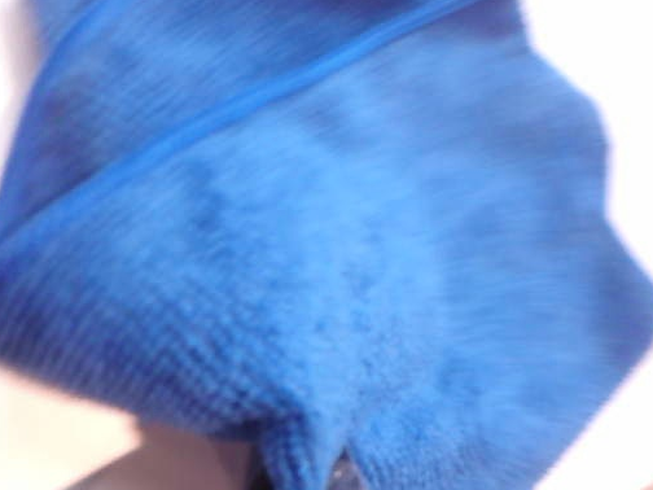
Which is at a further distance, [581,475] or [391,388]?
[581,475]

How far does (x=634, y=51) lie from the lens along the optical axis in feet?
0.703

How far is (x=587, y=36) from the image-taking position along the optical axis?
0.203 meters

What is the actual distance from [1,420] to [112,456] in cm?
2.1

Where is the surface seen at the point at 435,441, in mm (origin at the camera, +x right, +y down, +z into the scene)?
(25, 45, 134)

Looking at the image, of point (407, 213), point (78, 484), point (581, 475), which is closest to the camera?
point (78, 484)

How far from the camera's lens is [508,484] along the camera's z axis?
150 millimetres

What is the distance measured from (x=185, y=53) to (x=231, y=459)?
0.283 ft

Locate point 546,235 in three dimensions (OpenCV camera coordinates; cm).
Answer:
(6.4, -0.3, 16.7)

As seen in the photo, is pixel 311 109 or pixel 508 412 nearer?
pixel 311 109

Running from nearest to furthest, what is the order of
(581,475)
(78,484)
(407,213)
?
(78,484), (407,213), (581,475)

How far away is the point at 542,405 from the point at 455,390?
0.112 ft

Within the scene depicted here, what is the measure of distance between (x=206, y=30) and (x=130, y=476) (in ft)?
0.302

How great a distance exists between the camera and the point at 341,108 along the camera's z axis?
0.134 meters

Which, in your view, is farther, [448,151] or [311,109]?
[448,151]

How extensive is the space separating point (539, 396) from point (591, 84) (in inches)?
4.39

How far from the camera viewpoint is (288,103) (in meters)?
0.125

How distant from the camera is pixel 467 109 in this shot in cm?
16.0

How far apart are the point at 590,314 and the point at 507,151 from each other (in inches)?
2.17

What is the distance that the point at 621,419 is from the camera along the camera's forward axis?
186 millimetres

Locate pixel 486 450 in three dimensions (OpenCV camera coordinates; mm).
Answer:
(39, 50, 144)

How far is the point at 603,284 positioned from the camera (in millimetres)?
175

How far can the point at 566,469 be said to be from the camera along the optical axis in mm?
171
